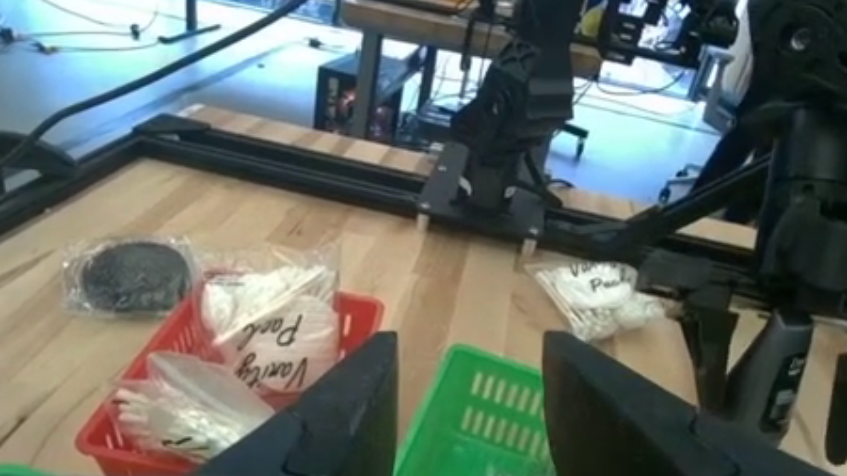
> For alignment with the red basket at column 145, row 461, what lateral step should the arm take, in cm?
left 12.6
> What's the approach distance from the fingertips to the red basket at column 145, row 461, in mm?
110
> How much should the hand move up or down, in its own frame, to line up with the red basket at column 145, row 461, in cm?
down 11.3
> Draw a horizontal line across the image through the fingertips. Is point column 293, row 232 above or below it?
above
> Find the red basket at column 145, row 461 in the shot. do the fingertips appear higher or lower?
higher
